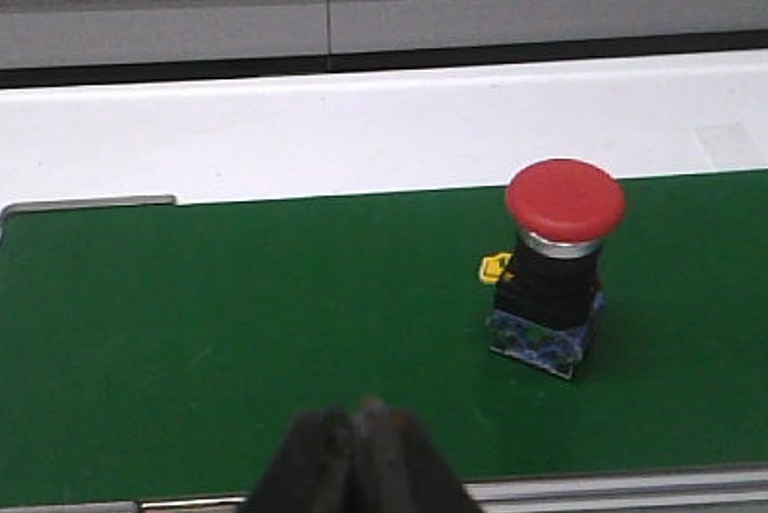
**Test: the red button at 569,202 width greater than 1.8 cm? Write 1 for yes and 0 for no.**
1

**Checking: how far is the red button at 569,202 from my camera right now (cm)? Digits only.**
31.3

